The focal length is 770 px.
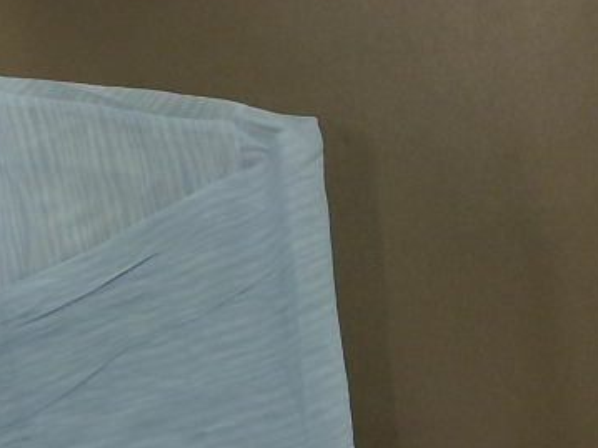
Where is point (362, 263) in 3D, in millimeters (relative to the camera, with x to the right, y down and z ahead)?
(27, 17, 342)

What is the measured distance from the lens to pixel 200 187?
14.08 inches

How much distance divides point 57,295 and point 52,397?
0.05 m

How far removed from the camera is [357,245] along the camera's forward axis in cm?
34.4

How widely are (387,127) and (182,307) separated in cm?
12.4

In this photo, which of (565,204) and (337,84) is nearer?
(565,204)

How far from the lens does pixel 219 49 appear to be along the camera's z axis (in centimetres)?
37.0

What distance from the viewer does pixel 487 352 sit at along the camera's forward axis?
32.9 cm

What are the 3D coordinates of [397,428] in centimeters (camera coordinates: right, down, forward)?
(4.0, 8.5, 32.9)

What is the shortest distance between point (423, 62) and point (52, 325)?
0.692 feet

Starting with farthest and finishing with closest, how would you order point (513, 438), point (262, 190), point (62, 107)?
point (62, 107), point (262, 190), point (513, 438)

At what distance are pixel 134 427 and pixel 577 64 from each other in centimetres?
25.2

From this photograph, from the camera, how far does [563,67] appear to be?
0.34m

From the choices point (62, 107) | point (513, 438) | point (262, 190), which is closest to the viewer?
point (513, 438)

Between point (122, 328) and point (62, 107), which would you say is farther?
point (62, 107)

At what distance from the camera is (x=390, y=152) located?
1.146 feet

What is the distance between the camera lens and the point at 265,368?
1.094 feet

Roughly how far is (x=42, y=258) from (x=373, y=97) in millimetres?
174

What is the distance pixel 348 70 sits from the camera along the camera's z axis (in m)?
0.36

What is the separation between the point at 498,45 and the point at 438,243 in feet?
0.31

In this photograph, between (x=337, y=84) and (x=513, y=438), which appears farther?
(x=337, y=84)

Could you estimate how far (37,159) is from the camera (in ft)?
1.22

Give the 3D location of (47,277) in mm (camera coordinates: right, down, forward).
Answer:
(-120, 26, 360)
